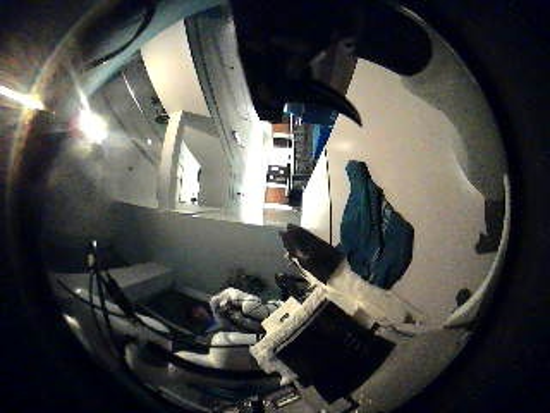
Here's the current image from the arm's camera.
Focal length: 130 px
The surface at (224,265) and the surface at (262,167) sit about 4.33 m from each other.
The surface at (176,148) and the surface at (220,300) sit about 3.41 m from each other.
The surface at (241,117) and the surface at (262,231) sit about 4.34 m from each other.
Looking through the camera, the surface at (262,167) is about 5.63 m away.
